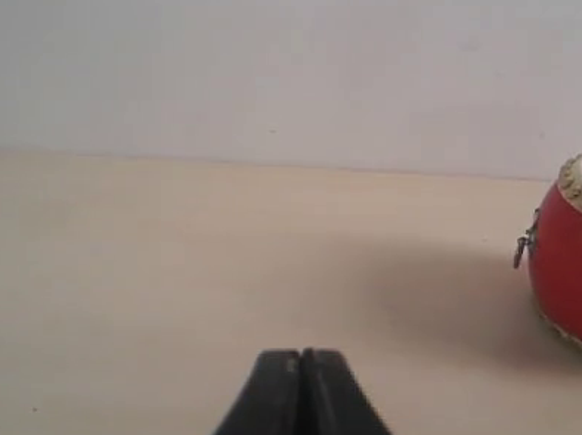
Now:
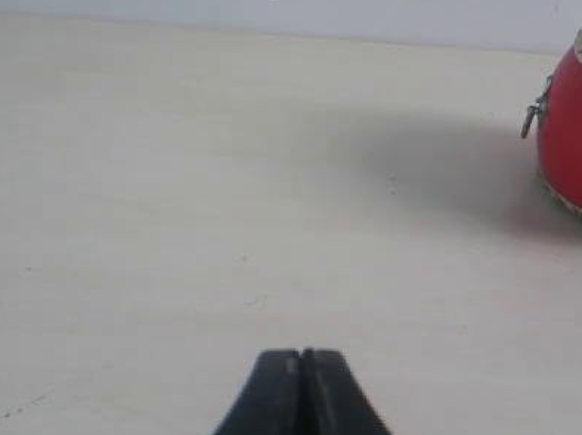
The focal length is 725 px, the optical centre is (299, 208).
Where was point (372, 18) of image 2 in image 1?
[368, 150]
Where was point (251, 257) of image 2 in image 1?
hidden
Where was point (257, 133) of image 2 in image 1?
[259, 264]
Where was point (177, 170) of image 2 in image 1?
[181, 303]
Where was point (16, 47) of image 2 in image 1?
[30, 184]
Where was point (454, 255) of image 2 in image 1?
[453, 387]
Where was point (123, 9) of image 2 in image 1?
[132, 146]
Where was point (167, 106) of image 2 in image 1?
[172, 239]
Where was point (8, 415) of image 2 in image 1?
out of view
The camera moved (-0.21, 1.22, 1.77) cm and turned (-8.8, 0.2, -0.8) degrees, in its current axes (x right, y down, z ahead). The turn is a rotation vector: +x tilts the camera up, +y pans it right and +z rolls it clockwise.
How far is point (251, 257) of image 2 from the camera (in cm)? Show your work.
In image 1: hidden, so can't triangulate
Estimated depth ≈ 41.5 cm
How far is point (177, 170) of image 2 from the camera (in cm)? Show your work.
In image 1: (181, 303)
Lens distortion: small
Without the rotation = (181, 303) rotated by (8.8, -0.2, 0.8) degrees = (179, 189)
Parallax in y = 189 - 170 = 19 px
Pixels from centre = 189 - 208 = -19 px
Depth = (focal length * move down - pixels from centre * move ahead) / parallax = (725 * 1.22 - (-19) * 1.77) / 19 = (884.5 - (-33.63)) / 19 = 918.13 / 19 = 48.3 cm
